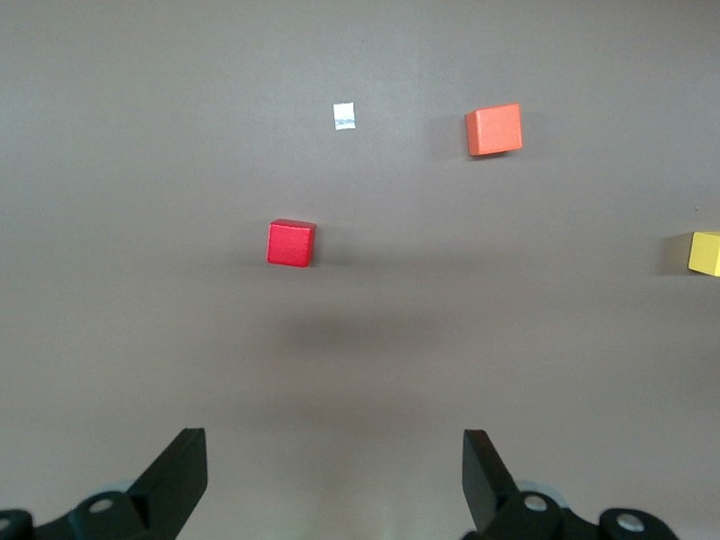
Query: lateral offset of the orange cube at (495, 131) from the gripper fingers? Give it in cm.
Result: 15.8 cm right
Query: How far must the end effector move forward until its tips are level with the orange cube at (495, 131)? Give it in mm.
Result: Approximately 343 mm
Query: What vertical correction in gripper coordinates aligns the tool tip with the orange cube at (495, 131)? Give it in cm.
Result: 19.5 cm up
